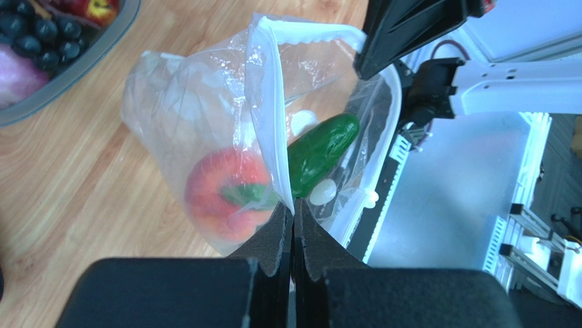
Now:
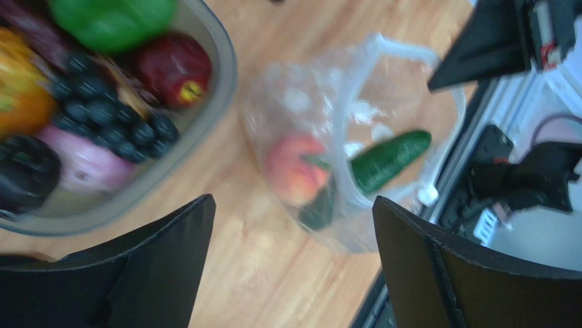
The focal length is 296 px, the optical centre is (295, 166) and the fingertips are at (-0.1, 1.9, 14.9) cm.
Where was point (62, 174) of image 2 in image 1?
out of view
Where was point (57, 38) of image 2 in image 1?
out of view
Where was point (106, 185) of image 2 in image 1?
[14, 94]
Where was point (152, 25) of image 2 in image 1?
out of view
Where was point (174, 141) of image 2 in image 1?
[85, 48]
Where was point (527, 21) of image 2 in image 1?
out of view
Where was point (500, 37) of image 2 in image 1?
out of view
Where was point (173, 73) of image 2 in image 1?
out of view
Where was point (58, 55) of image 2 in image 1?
out of view
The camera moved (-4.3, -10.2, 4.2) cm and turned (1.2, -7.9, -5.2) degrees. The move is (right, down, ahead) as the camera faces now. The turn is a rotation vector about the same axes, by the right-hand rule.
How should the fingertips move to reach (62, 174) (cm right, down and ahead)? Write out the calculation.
In image 1: out of view, so can't triangulate
Depth ≈ 25.2 cm
Right of the camera ≈ -20.0 cm
Down from the camera ≈ 0.7 cm
Offset = (right, down, depth) − fingertips = (-20.0, 0.7, 25.2) − (-0.1, 1.9, 14.9) = (-19.9, -1.2, 10.3) cm
Would closing now pinch that exact spot? no
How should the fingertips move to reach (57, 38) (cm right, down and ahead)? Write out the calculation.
In image 1: out of view, so can't triangulate
Depth ≈ 23.1 cm
Right of the camera ≈ -18.8 cm
Down from the camera ≈ -10.1 cm
Offset = (right, down, depth) − fingertips = (-18.8, -10.1, 23.1) − (-0.1, 1.9, 14.9) = (-18.7, -12.0, 8.2) cm
Would closing now pinch that exact spot? no
